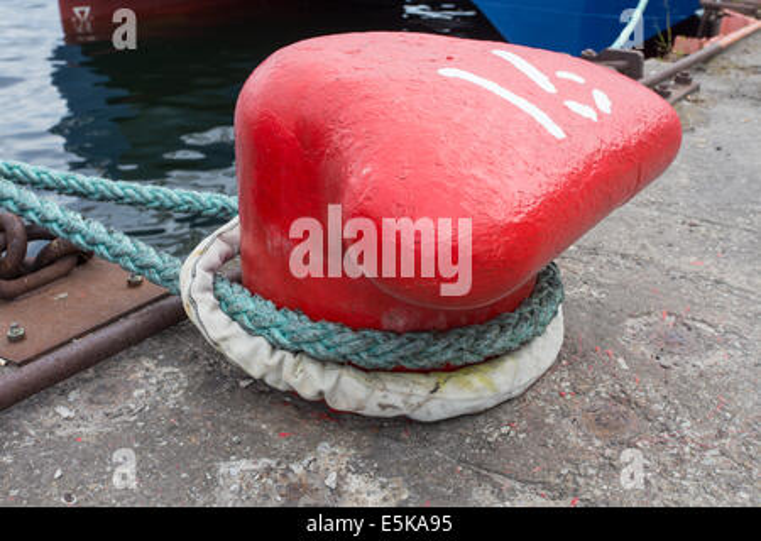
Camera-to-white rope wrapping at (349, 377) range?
The camera is 4.4 feet from the white rope wrapping at (349, 377).

